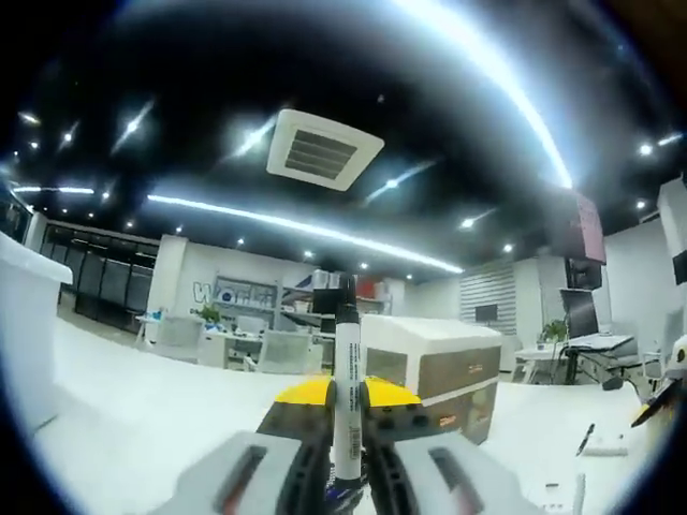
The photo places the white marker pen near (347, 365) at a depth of 11 centimeters.
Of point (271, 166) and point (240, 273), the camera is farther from point (240, 273).
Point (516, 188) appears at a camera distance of 234 centimeters.
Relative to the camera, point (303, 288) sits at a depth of 527 centimeters.
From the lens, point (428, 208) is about 321 centimeters away.
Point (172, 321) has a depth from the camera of 157 centimeters.
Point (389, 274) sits 629 centimeters from the camera.
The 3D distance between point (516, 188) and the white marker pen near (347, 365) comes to 347 centimeters.
